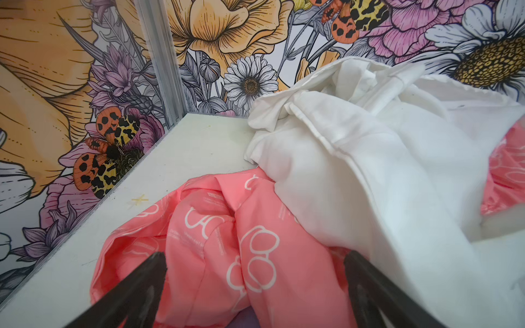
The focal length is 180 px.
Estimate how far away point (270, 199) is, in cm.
16.0
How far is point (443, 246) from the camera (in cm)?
8.9
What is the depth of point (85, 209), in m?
0.293
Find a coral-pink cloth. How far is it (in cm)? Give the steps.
Location: (245, 257)
Edges: (102, 248), (327, 248)
Span in the image = 327 - 102 = 225 px
True span ≈ 16.6 cm
Distance = focal length · true span / span in the image = 180 · 16.6 / 225 = 13.3 cm
